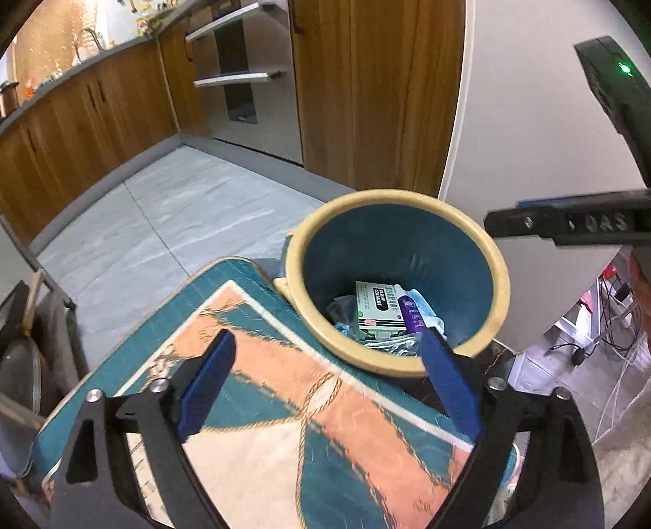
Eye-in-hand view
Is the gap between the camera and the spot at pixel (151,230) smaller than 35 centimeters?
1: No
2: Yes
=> 1
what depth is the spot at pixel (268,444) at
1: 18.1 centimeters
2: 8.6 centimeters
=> 1
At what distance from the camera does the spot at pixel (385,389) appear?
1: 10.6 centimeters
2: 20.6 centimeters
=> 2
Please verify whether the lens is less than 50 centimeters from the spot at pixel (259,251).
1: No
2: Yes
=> 1
